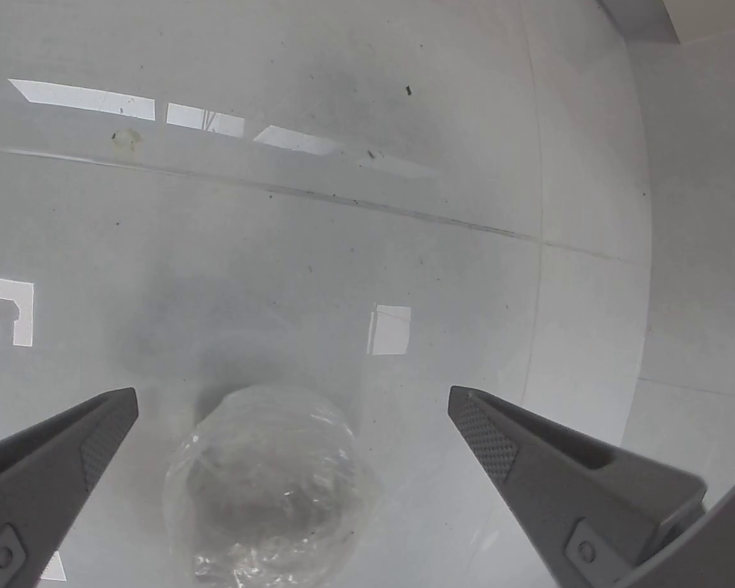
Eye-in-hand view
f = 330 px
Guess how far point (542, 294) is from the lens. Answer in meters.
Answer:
0.252 meters
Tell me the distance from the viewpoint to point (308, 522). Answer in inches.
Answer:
4.9 inches
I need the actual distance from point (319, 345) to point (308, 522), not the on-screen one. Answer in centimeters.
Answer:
7.4 centimeters
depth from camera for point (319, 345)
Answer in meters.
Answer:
0.141 meters
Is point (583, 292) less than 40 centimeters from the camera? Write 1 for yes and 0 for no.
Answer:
1
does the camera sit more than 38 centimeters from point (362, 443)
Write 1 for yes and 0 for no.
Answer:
0
